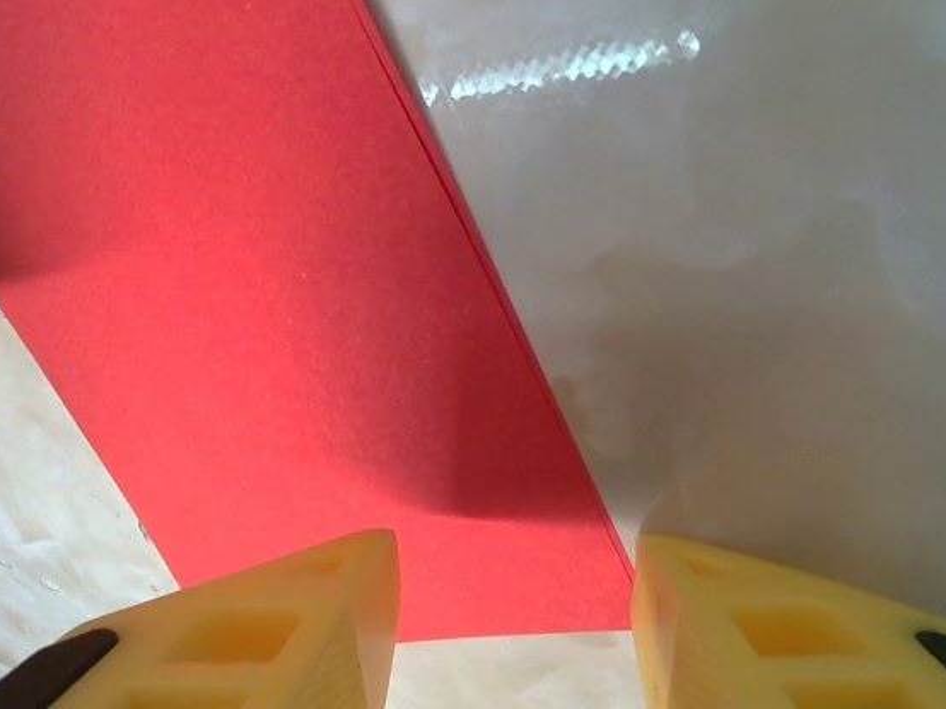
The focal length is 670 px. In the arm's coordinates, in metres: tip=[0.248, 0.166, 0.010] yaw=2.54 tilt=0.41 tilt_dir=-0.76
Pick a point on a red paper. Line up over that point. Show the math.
Red paper: at (222, 234)
Going straight down, the gripper lands at: (527, 543)
Error right in the picture ~ -0.046 m
Error up in the picture ~ 0.041 m
Picture right, in the arm's axes = (cos(yaw), sin(yaw)) = (cos(2.54), sin(2.54)) = (-0.824, 0.566)
Picture up, in the arm's axes = (-sin(yaw), cos(yaw)) = (-0.566, -0.824)
Move = error right * picture right + error up * picture up = -0.046 * (-0.824, 0.566) + 0.041 * (-0.566, -0.824) = (0.015, -0.060) m
Goal = tip + move = (0.248, 0.166) + (0.015, -0.060) = (0.263, 0.106) m
Length of the move = sqrt(0.015**2 + (-0.060)**2) = 0.062 m
Lined up to begin with (within 0.02 m)? 0.062 >= 0.02, so no
